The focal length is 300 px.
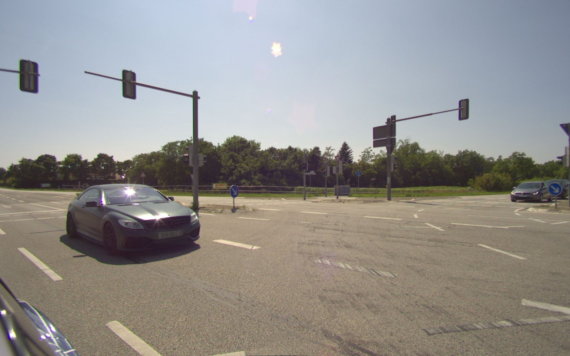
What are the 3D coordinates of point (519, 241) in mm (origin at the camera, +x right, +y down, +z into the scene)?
(5368, 1415, 6654)

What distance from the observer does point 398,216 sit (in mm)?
11379

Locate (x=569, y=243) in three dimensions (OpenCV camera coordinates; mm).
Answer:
(6207, 1393, 6364)

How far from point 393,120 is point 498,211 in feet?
36.5

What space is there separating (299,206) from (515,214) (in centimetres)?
987

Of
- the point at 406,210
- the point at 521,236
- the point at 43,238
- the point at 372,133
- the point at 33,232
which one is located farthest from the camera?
the point at 372,133

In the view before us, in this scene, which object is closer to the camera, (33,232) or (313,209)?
(33,232)

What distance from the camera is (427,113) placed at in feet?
70.1

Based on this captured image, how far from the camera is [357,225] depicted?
31.0 feet

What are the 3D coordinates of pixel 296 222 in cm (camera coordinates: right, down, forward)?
(53, 152, 1009)

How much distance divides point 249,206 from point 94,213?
1101cm

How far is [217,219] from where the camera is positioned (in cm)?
1144

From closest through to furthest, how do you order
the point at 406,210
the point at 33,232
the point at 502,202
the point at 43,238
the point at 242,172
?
the point at 43,238 < the point at 33,232 < the point at 406,210 < the point at 502,202 < the point at 242,172

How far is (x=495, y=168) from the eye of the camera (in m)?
60.2

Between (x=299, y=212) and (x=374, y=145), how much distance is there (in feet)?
46.1

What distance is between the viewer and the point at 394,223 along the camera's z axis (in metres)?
9.58

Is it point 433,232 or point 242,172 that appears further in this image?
point 242,172

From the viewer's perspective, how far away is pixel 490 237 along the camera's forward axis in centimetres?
714

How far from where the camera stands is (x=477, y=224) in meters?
9.20

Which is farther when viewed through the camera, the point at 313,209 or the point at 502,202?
the point at 502,202

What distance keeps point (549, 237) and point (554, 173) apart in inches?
3814

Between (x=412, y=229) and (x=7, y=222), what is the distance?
593 inches

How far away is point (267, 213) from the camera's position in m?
13.1
